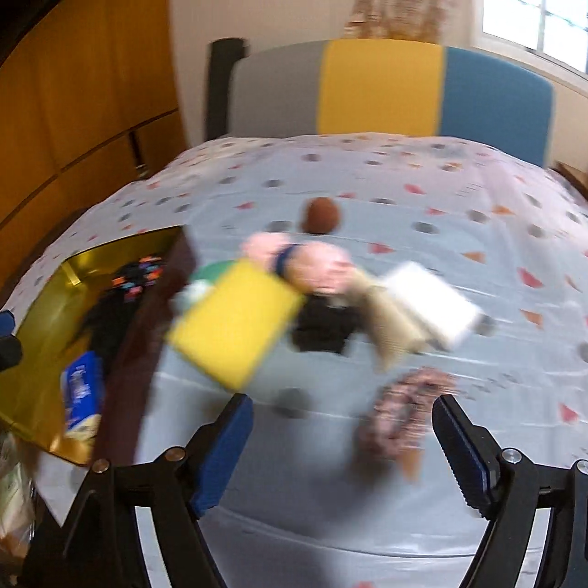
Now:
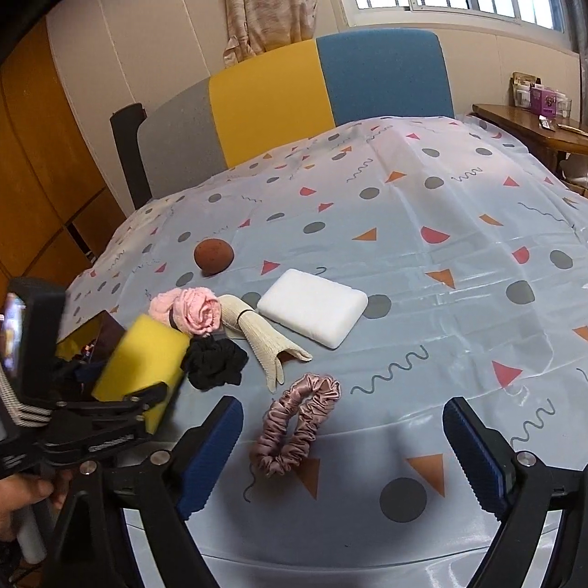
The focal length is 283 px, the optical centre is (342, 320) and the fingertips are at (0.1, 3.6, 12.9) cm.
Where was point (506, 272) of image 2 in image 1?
[578, 332]
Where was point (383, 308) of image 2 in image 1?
[486, 327]
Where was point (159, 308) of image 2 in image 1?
[261, 249]
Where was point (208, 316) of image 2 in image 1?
[335, 277]
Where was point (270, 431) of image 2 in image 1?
[387, 413]
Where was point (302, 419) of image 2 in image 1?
[419, 408]
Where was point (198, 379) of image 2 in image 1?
[303, 339]
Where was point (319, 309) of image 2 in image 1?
[444, 311]
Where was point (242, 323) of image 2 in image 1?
[372, 297]
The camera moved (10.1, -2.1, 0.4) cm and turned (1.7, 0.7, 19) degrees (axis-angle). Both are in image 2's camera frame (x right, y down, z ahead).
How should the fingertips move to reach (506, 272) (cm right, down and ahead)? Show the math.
In image 1: (578, 332)
Lens distortion: too large to triangulate
Depth ~ 24.5 cm
Right of the camera ~ 16.3 cm
Down from the camera ~ -4.8 cm
Offset = (right, down, depth) - fingertips = (16.3, -4.8, 24.5) - (0.1, 3.6, 12.9) = (16.2, -8.4, 11.6) cm
If I closed now, would that point be between the fingertips? no
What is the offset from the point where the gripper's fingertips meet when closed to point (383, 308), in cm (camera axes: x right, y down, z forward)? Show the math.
In image 1: (486, 327)
Lens distortion: too large to triangulate
Depth ~ 25.8 cm
Right of the camera = (x - centre x) * depth / focal length = (383 - 342) * 25.8 / 283 = 3.7 cm
Down from the camera = (y - centre y) * depth / focal length = (308 - 320) * 25.8 / 283 = -1.1 cm
Offset = (right, down, depth) - fingertips = (3.7, -1.1, 25.8) - (0.1, 3.6, 12.9) = (3.6, -4.7, 12.9) cm
If I closed now, would that point be between the fingertips? no
